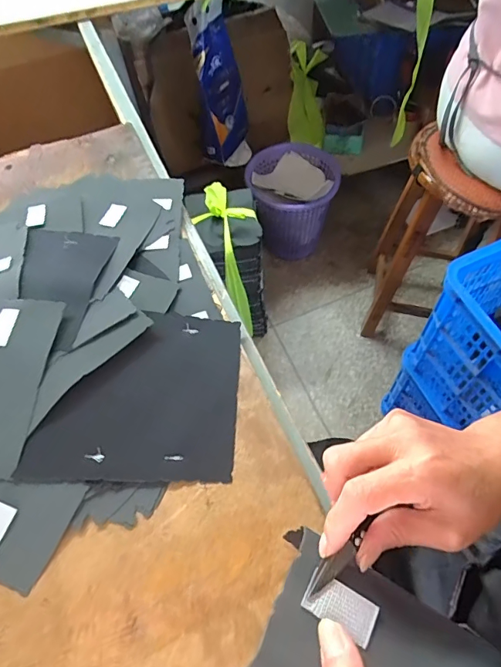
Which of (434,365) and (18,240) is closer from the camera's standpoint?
(18,240)

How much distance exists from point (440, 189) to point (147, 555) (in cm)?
77.3

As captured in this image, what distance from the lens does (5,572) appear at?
1.222 ft

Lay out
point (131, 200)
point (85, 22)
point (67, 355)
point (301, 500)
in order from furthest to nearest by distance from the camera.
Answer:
point (85, 22)
point (131, 200)
point (67, 355)
point (301, 500)

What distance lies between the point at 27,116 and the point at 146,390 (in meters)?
0.99

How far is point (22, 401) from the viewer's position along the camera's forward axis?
0.42m

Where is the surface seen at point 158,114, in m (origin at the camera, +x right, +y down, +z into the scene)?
(-0.313, -0.751, 1.485)

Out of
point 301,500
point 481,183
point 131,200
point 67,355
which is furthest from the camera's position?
point 481,183

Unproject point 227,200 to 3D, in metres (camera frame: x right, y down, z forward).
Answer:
(-0.057, -0.331, 1.082)

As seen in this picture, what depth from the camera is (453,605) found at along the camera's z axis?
329mm

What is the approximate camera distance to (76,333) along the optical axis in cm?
44.2

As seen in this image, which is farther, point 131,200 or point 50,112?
point 50,112

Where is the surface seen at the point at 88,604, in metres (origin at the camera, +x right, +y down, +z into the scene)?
(-0.123, 0.207, 0.359)

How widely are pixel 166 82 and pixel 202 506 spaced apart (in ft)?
4.75

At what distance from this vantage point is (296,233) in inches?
54.74

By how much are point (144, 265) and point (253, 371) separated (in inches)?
7.21

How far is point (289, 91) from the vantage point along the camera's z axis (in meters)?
1.69

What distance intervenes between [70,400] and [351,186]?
4.306ft

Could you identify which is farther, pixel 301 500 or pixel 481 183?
pixel 481 183

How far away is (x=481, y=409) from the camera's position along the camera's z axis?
2.429ft

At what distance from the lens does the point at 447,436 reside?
248mm

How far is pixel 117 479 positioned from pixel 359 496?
9.66 inches

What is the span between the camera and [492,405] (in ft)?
2.33
